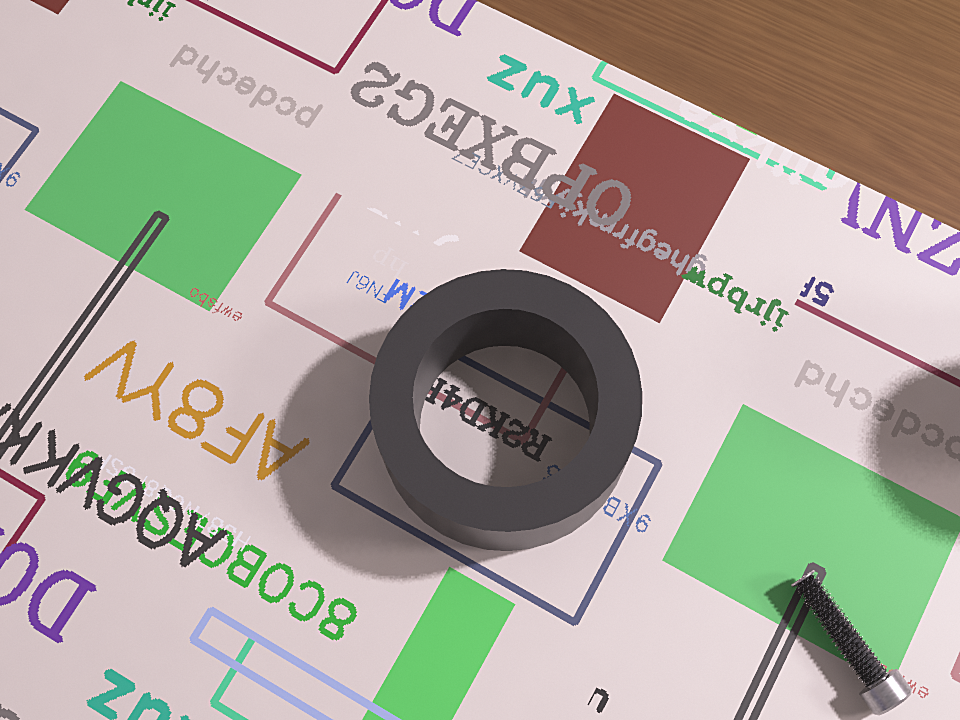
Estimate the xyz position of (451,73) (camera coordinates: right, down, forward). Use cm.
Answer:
(-1.4, -14.2, 58.5)

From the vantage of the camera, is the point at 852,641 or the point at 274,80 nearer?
the point at 852,641

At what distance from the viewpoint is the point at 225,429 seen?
0.530 metres

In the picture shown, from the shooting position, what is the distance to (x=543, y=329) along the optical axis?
1.665 feet

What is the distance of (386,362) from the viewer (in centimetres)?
48.8

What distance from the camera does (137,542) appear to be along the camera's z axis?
0.514m

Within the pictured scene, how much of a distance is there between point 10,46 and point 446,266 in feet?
0.824

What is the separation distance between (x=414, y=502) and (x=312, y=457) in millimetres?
65

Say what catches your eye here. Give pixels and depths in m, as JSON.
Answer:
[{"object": "bolt", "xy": [855, 649], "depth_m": 0.483}]

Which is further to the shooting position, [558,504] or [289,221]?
[289,221]

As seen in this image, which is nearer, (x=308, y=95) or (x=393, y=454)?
(x=393, y=454)

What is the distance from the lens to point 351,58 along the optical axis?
58.9 centimetres

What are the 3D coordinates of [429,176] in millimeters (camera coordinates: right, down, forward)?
(-24, -88, 568)

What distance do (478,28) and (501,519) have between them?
0.859 feet

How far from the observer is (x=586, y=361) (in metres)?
0.494

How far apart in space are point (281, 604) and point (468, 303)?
152 millimetres

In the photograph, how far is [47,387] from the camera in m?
0.537

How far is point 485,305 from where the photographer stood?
49.5cm
